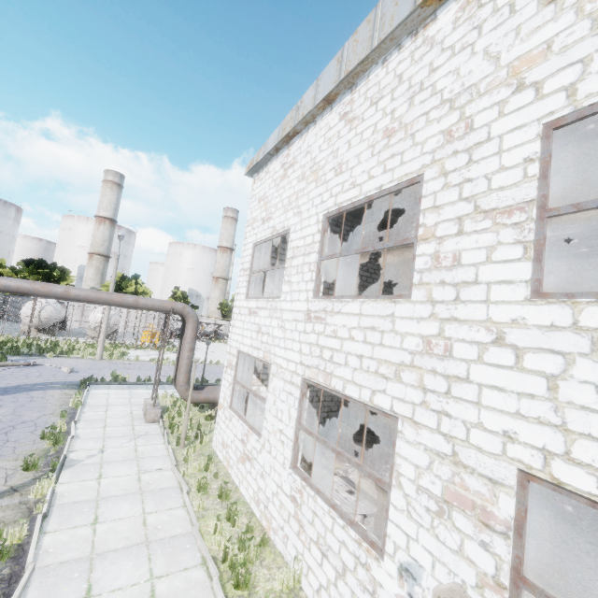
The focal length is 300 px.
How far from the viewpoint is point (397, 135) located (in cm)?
564

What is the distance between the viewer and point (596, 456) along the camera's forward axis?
277 centimetres

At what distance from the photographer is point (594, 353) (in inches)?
114

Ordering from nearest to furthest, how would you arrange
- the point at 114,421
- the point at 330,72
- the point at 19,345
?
the point at 330,72 → the point at 114,421 → the point at 19,345

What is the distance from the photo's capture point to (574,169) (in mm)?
9859

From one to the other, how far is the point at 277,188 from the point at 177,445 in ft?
32.9

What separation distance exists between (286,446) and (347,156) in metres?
6.99

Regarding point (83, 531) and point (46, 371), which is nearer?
point (83, 531)

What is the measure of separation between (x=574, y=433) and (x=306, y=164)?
8025 millimetres

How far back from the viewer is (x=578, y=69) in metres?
3.36

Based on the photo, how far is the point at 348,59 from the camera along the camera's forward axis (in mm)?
6996

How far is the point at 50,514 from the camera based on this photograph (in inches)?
274

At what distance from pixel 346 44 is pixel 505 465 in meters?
8.93

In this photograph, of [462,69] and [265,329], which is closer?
[462,69]

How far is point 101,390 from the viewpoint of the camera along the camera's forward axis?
16719 millimetres

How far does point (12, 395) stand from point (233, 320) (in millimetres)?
11698

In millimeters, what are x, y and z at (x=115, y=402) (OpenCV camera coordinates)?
(-9254, 5204, 15070)

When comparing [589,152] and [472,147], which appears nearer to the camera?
[472,147]

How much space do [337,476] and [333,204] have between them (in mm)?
7209

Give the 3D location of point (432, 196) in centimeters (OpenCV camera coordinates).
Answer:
(212, -163, 476)

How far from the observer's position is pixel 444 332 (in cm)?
423

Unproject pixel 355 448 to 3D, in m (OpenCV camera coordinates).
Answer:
(2.33, 6.14, 12.31)

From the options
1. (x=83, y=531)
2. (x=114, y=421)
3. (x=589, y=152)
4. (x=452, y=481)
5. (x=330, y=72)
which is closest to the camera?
(x=452, y=481)
